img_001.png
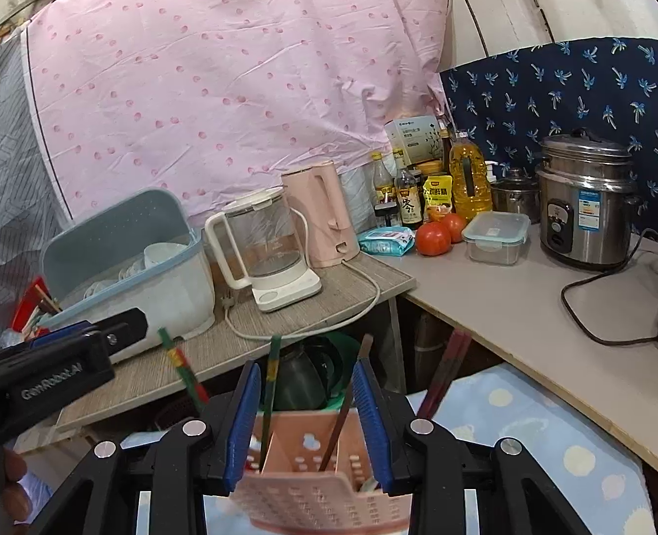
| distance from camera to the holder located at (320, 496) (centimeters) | 19.3 |
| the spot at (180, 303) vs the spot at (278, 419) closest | spot at (278, 419) |
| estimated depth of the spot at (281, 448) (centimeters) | 25.8 |
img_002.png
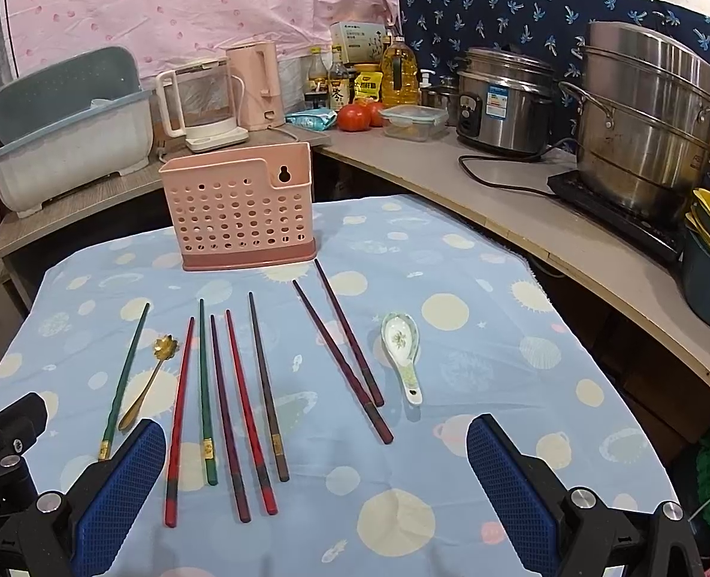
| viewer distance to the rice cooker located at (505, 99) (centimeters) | 72.1 |
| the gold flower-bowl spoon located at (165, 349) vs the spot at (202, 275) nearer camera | gold flower-bowl spoon located at (165, 349) |
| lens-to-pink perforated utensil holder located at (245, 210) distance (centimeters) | 43.7 |
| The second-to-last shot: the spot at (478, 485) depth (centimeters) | 6.0 |
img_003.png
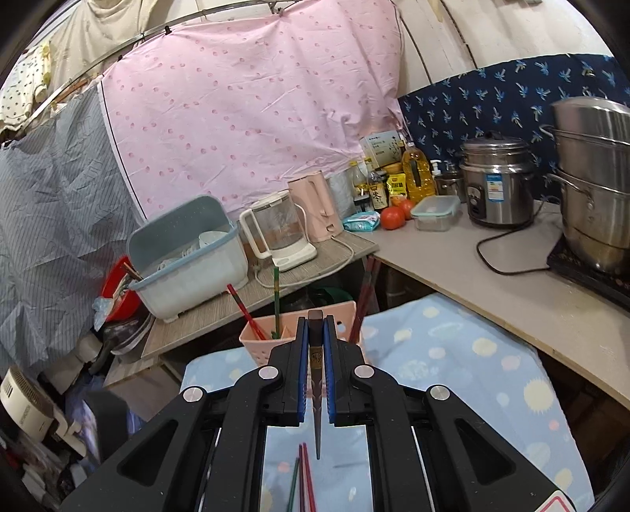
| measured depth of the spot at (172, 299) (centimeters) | 66.0 |
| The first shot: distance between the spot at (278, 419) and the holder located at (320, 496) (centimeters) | 8.1 |
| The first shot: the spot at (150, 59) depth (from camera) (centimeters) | 56.4 |
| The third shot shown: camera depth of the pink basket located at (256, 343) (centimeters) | 35.0 |
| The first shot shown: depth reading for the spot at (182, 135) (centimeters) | 67.7 |
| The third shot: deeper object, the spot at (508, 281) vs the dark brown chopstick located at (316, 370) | spot at (508, 281) |
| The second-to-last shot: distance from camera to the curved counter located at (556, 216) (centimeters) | 56.2 |
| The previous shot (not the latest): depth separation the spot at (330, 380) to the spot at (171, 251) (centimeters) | 19.6 |
